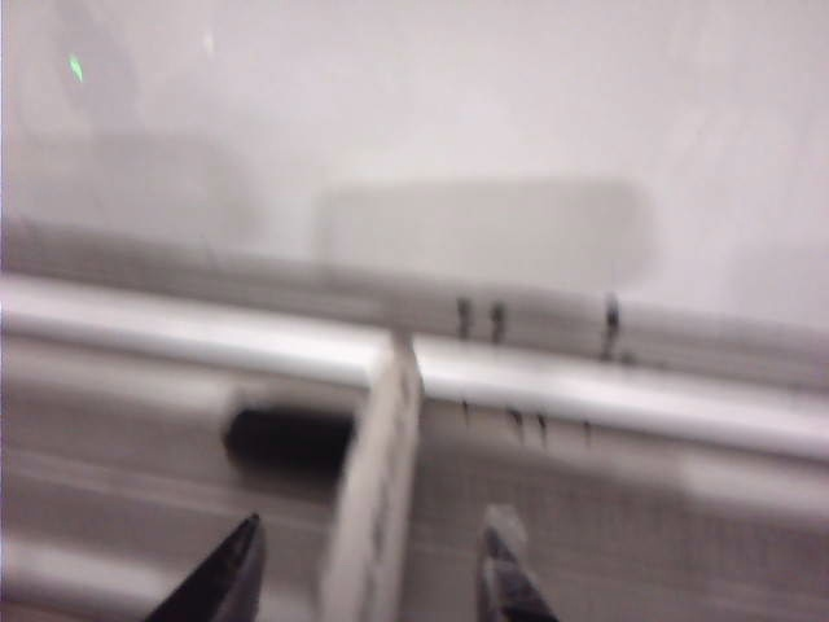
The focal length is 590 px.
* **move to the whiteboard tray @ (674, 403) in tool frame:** right: 7.5 cm, then up: 0.1 cm, then forward: 4.7 cm
